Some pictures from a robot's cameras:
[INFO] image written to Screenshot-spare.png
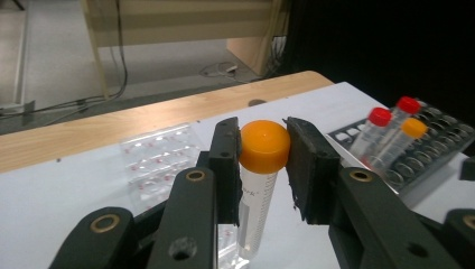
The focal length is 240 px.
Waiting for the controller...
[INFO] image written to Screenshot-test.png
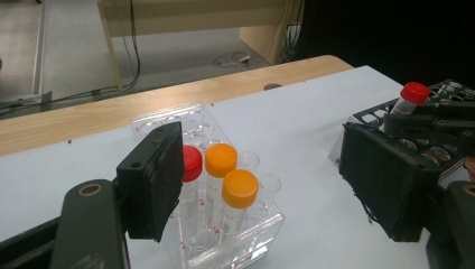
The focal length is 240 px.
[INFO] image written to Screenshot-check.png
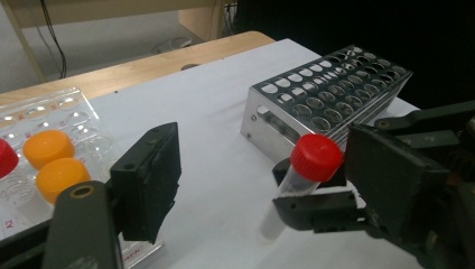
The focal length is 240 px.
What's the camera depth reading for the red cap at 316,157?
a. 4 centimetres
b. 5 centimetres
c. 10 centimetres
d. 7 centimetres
c
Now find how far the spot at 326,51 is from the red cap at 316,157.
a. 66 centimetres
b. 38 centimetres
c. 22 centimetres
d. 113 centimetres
d
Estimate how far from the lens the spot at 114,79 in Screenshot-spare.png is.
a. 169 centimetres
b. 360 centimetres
a
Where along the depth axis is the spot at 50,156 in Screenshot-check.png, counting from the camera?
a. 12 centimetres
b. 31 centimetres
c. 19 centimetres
a
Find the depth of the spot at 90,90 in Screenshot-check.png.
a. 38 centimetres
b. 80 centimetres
a
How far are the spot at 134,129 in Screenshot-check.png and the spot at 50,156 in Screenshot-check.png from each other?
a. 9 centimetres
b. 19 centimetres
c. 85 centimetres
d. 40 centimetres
b
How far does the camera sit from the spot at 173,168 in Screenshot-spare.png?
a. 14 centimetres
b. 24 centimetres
b
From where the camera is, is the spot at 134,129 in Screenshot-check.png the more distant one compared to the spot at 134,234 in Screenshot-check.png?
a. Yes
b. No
a
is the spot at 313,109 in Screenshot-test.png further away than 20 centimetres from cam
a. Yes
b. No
a
